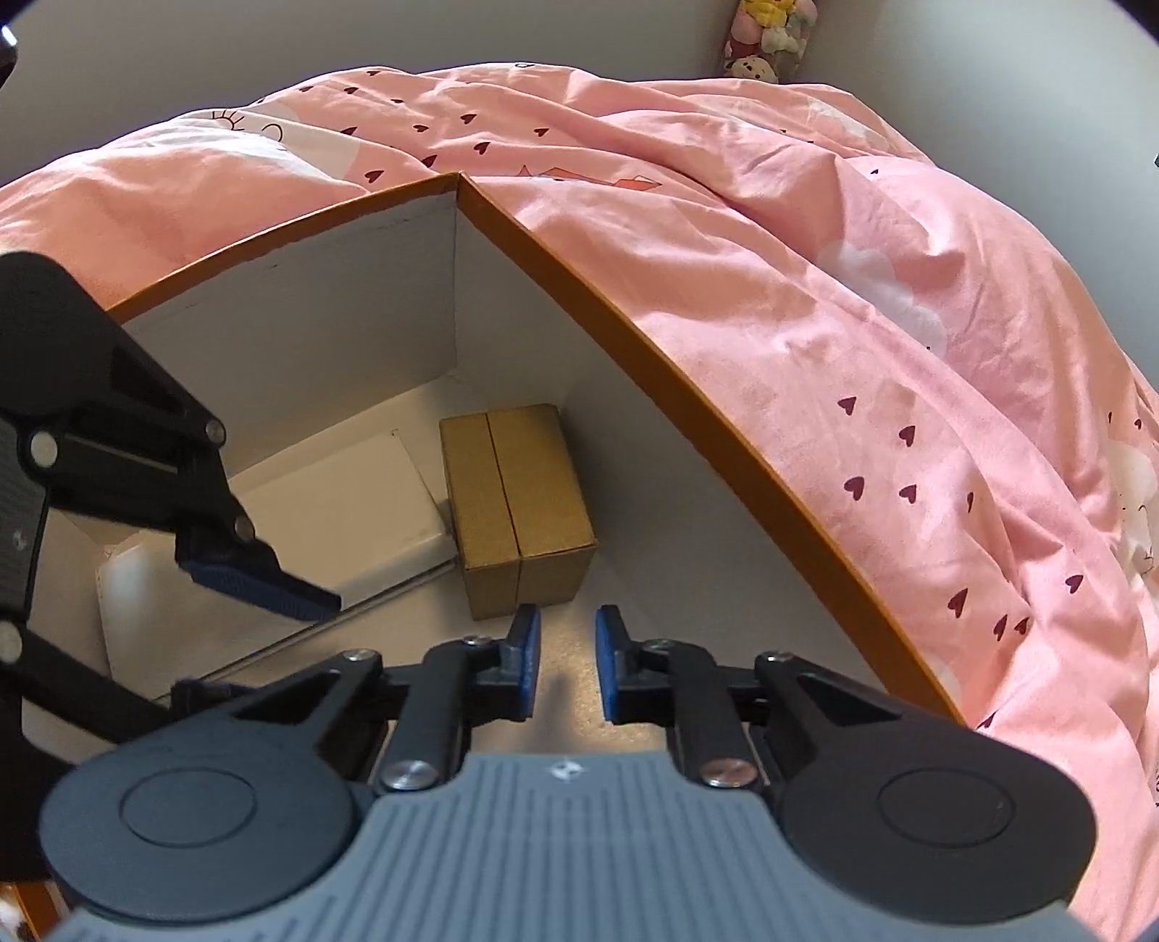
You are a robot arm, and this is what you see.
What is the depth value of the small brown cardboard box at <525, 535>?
about 17.1 cm

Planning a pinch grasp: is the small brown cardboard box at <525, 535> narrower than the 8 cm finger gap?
yes

